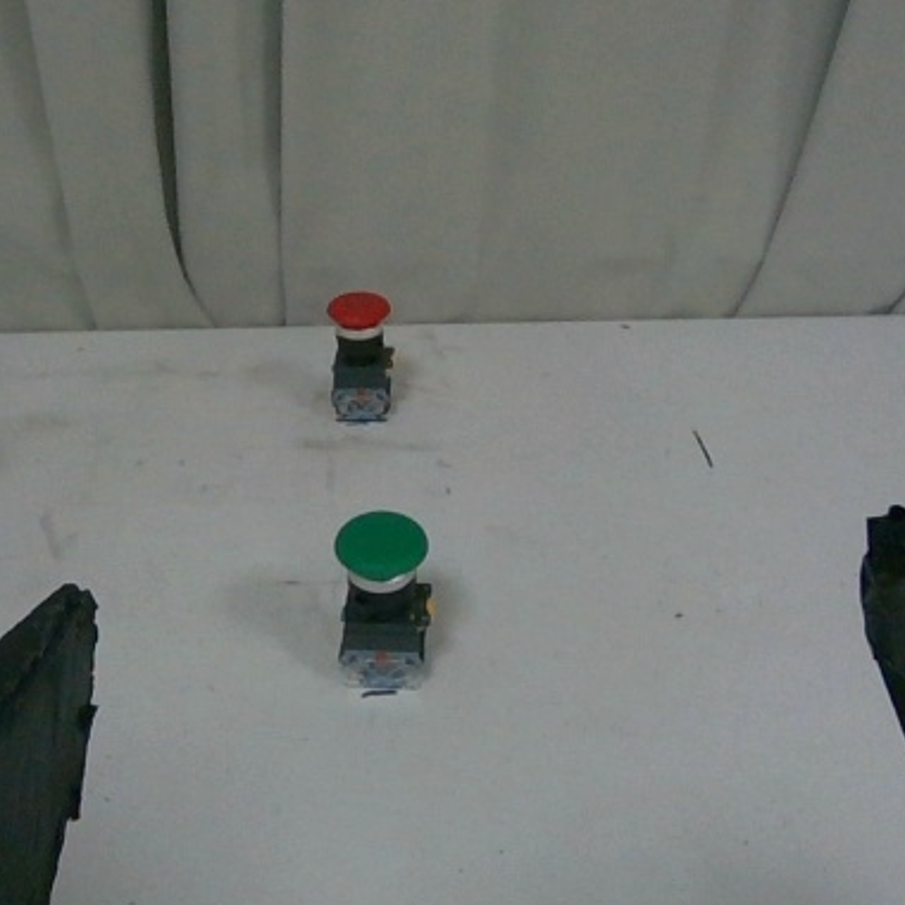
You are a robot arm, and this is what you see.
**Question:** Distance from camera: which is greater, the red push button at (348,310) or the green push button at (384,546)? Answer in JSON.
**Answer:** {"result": "red push button"}

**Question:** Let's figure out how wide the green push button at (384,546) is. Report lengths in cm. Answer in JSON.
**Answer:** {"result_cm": 3.7}

